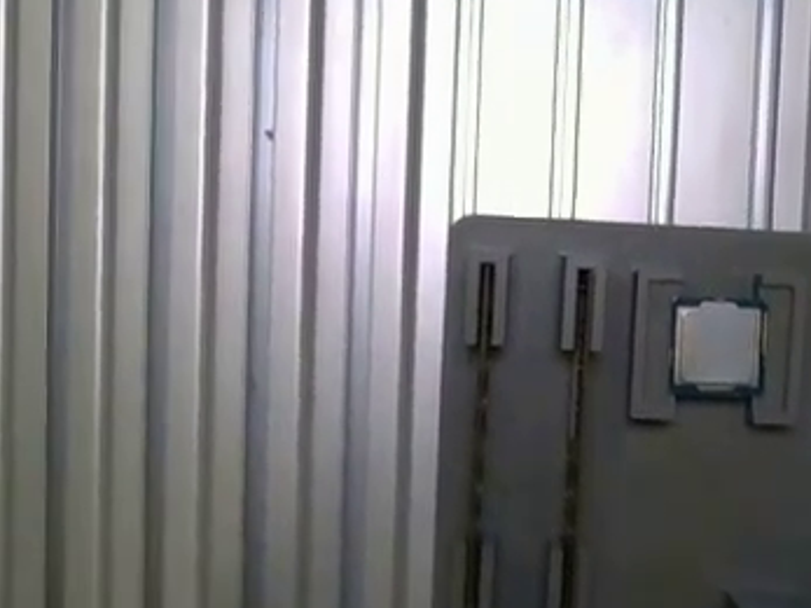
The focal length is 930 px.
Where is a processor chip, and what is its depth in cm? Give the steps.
Position in the image: (718, 351)
Endpoints: (718, 302), (718, 394)
Span in the image = 394 - 302 = 92 px
Actual span ≈ 3.4 cm
Distance = focal length * actual span / span in the image = 930 * 3.4 / 92 = 34.4 cm
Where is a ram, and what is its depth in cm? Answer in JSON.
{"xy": [573, 440], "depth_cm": 35.8}
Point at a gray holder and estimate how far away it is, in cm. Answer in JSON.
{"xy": [704, 489], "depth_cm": 36.3}
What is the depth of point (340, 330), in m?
0.366
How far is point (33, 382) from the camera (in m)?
0.366
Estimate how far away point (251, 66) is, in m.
0.360
